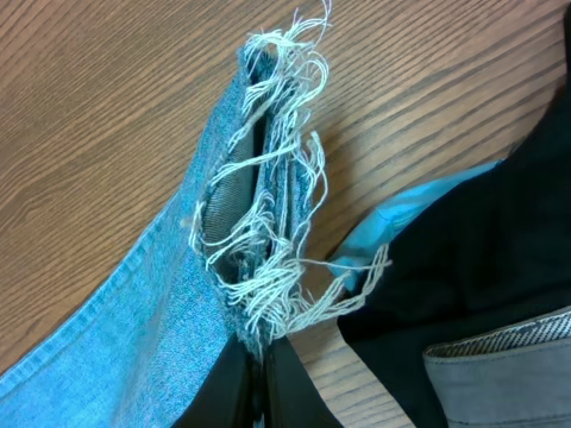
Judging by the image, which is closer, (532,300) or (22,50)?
(532,300)

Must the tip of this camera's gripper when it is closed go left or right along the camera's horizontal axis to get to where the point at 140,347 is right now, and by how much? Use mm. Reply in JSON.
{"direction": "left", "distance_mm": 103}

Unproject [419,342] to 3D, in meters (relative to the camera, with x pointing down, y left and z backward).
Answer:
(0.071, -0.073, -0.217)

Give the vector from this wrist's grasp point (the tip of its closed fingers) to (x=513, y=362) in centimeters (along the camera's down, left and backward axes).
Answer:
(3.9, -11.9, -10.3)

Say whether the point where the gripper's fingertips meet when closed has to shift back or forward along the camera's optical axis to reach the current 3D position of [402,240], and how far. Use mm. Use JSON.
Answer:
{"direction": "forward", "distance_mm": 137}

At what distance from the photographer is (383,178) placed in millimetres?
247

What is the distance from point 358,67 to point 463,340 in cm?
17.1

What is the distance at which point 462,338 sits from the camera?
21.0 cm

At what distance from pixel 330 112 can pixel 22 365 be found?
33.3 cm

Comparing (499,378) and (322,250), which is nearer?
(499,378)

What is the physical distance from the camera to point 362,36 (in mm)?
246

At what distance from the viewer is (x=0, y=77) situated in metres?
0.310

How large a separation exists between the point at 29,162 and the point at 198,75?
6.58 inches

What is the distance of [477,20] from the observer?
0.232 m

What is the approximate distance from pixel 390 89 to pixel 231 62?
10.9 centimetres

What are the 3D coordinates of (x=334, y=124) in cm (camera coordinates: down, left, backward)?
(-5.8, -3.1, -25.2)

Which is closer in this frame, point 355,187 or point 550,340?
point 550,340

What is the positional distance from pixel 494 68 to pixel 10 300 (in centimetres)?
40.6

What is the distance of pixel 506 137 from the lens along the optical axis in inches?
9.12

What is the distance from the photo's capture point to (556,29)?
0.224 metres

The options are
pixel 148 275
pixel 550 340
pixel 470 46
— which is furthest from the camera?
pixel 148 275

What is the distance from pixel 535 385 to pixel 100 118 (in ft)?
1.063

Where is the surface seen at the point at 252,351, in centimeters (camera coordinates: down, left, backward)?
(2.9, 0.7, -8.2)

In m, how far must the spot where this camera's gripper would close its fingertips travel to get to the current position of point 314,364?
0.182

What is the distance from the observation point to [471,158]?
0.236m

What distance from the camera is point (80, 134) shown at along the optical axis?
29.5cm

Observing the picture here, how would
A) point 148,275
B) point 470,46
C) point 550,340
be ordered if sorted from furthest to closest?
1. point 148,275
2. point 470,46
3. point 550,340
